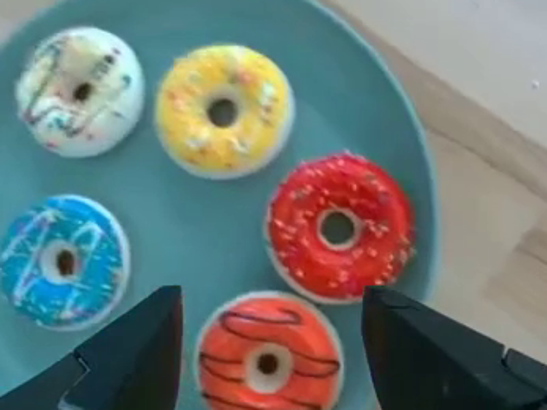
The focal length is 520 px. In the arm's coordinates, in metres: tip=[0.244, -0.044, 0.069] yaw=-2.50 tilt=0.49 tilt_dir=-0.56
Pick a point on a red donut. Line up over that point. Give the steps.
Red donut: at (339, 227)
Going straight down, the gripper lands at: (301, 299)
Error right in the image ≈ 0.013 m
Error up in the image ≈ 0.024 m
Image right, in the arm's axes = (cos(yaw), sin(yaw)) = (cos(-2.50), sin(-2.50)) = (-0.801, -0.598)
Image up, in the arm's axes = (-sin(yaw), cos(yaw)) = (0.598, -0.801)
Move = error right × image right + error up × image up = 0.013 × (-0.801, -0.598) + 0.024 × (0.598, -0.801) = (0.004, -0.027) m
New position = tip + move = (0.244, -0.044) + (0.004, -0.027) = (0.248, -0.071) m
Length of the move = √(0.004² + (-0.027)²) = 0.027 m
Lined up already (within 0.02 m)? 0.027 ≥ 0.02, so no
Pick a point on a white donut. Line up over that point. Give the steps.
White donut: at (81, 90)
Going straight down, the gripper lands at: (301, 299)
Error right in the image ≈ -0.079 m
Error up in the image ≈ 0.075 m
Image right, in the arm's axes = (cos(yaw), sin(yaw)) = (cos(-2.50), sin(-2.50)) = (-0.801, -0.598)
Image up, in the arm's axes = (-sin(yaw), cos(yaw)) = (0.598, -0.801)
Move = error right × image right + error up × image up = -0.079 × (-0.801, -0.598) + 0.075 × (0.598, -0.801) = (0.108, -0.013) m
New position = tip + move = (0.244, -0.044) + (0.108, -0.013) = (0.352, -0.057) m
Length of the move = √(0.108² + (-0.013)²) = 0.109 m
Lined up already (within 0.02 m)? 0.109 ≥ 0.02, so no
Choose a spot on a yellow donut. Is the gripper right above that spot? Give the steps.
Yellow donut: at (224, 111)
Going straight down, the gripper lands at: (301, 299)
Error right in the image ≈ -0.027 m
Error up in the image ≈ 0.066 m
Image right, in the arm's axes = (cos(yaw), sin(yaw)) = (cos(-2.50), sin(-2.50)) = (-0.801, -0.598)
Image up, in the arm's axes = (-sin(yaw), cos(yaw)) = (0.598, -0.801)
Move = error right × image right + error up × image up = -0.027 × (-0.801, -0.598) + 0.066 × (0.598, -0.801) = (0.061, -0.037) m
New position = tip + move = (0.244, -0.044) + (0.061, -0.037) = (0.305, -0.081) m
Length of the move = √(0.061² + (-0.037)²) = 0.071 m
Lined up (within 0.02 m)? 0.071 ≥ 0.02, so no
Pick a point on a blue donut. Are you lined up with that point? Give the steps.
Blue donut: at (62, 260)
Going straight down, the gripper lands at: (301, 299)
Error right in the image ≈ -0.086 m
Error up in the image ≈ 0.013 m
Image right, in the arm's axes = (cos(yaw), sin(yaw)) = (cos(-2.50), sin(-2.50)) = (-0.801, -0.598)
Image up, in the arm's axes = (-sin(yaw), cos(yaw)) = (0.598, -0.801)
Move = error right × image right + error up × image up = -0.086 × (-0.801, -0.598) + 0.013 × (0.598, -0.801) = (0.077, 0.041) m
New position = tip + move = (0.244, -0.044) + (0.077, 0.041) = (0.321, -0.003) m
Length of the move = √(0.077² + 0.041²) = 0.087 m
Lined up (within 0.02 m)? 0.087 ≥ 0.02, so no
